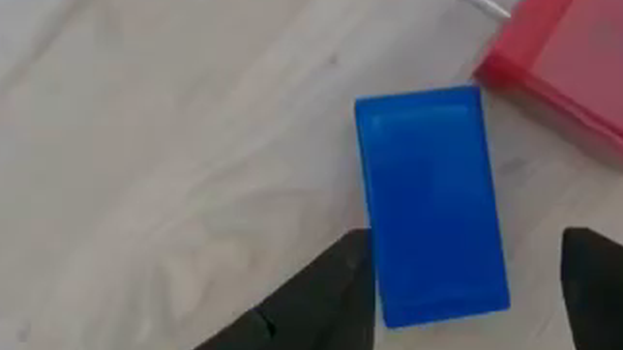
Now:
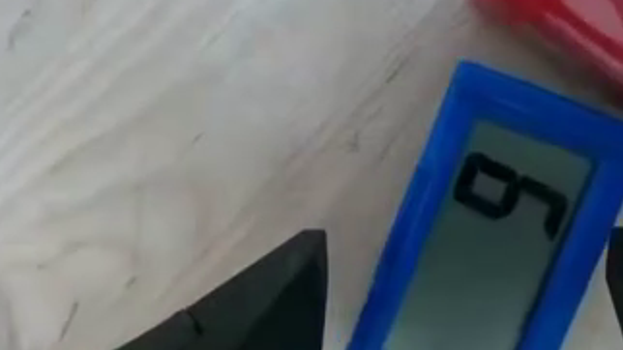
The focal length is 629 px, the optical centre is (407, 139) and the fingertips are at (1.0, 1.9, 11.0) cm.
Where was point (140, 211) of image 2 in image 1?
[260, 213]
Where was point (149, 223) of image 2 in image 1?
[266, 220]
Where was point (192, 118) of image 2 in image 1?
[298, 151]
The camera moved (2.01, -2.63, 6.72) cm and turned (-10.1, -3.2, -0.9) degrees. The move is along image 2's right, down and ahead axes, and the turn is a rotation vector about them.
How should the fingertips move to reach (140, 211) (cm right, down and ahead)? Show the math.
In image 1: (260, 213)
Lens distortion: small
With the camera's turn undone = (260, 213) rotated by (10.1, 3.2, 0.9) degrees = (297, 100)
Shift in x = 297 - 140 = 157 px
Pixels from centre = 297 - 407 = -110 px
Depth = (focal length * move right - pixels from centre * move ahead) / shift = (629 * 2.01 - (-110) * 6.72) / 157 = (1264.29 - (-739.2)) / 157 = 2003.49 / 157 = 12.8 cm
Right of the camera = (x - centre x) * depth / focal length = (140 - 407) * 12.8 / 629 = -5.4 cm
Down from the camera = (y - centre y) * depth / focal length = (211 - 139) * 12.8 / 629 = 1.5 cm
Offset = (right, down, depth) - fingertips = (-5.4, 1.5, 12.8) - (1.0, 1.9, 11.0) = (-6.4, -0.4, 1.8) cm
Between the fingers? no
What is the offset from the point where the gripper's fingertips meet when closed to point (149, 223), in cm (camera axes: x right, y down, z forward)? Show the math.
In image 1: (266, 220)
Lens distortion: small
With the camera's turn undone = (266, 220) rotated by (10.1, 3.2, 0.9) degrees = (303, 106)
Shift in x = 303 - 149 = 154 px
Pixels from centre = 303 - 407 = -104 px
Depth = (focal length * move right - pixels from centre * move ahead) / shift = (629 * 2.01 - (-104) * 6.72) / 154 = (1264.29 - (-698.88)) / 154 = 1963.17 / 154 = 12.7 cm
Right of the camera = (x - centre x) * depth / focal length = (149 - 407) * 12.7 / 629 = -5.2 cm
Down from the camera = (y - centre y) * depth / focal length = (223 - 139) * 12.7 / 629 = 1.7 cm
Offset = (right, down, depth) - fingertips = (-5.2, 1.7, 12.7) - (1.0, 1.9, 11.0) = (-6.2, -0.2, 1.7) cm
Between the fingers? no
